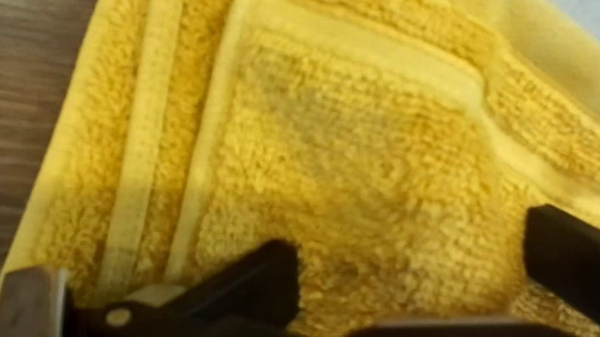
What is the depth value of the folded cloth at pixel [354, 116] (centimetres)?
12.7 cm from the camera.
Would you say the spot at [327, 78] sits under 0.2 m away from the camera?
yep
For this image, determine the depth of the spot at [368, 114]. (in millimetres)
Around 128 mm.
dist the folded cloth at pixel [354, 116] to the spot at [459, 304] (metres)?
It's about 0.057 m.
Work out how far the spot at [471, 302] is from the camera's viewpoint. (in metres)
Looks like 0.132 m.
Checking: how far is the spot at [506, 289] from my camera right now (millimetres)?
Somewhere near 138 mm.
